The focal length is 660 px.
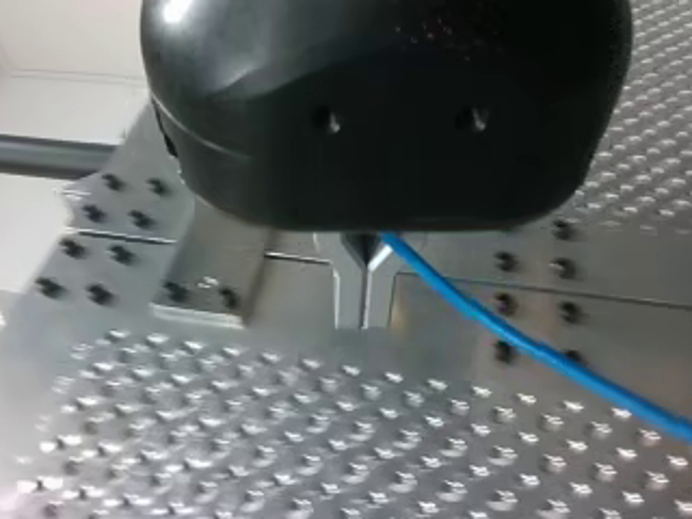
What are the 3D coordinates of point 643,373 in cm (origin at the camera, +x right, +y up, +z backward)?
(13.7, -5.3, -31.1)

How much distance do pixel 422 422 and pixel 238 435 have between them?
0.082 metres

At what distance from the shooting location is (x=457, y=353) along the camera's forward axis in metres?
0.319

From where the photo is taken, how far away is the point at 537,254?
0.364 metres

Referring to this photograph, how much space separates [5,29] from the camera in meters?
1.687

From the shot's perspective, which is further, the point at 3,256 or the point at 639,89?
the point at 3,256

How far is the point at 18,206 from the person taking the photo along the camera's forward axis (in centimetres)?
144.8

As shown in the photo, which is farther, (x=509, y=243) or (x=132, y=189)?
(x=132, y=189)

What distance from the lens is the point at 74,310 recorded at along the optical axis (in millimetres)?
340

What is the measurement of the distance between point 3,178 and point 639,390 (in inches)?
60.98

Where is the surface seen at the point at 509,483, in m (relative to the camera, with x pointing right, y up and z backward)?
(0.067, -0.092, -0.272)

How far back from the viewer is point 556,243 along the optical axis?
0.371m

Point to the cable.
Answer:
(539, 351)

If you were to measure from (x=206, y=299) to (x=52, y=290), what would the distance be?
0.284 feet

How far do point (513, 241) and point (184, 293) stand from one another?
0.183 meters

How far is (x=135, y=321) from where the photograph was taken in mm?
335

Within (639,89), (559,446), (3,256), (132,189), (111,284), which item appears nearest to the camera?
(559,446)

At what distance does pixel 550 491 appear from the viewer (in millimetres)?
270
